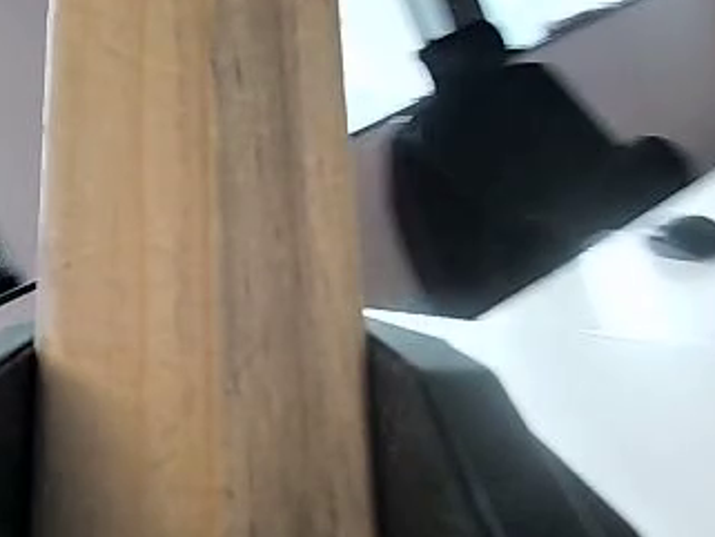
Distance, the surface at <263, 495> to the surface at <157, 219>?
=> 4 cm
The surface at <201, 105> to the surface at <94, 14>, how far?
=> 2 cm
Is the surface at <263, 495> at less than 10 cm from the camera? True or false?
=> true
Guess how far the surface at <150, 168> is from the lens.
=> 9 cm
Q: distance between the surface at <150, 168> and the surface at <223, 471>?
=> 4 cm
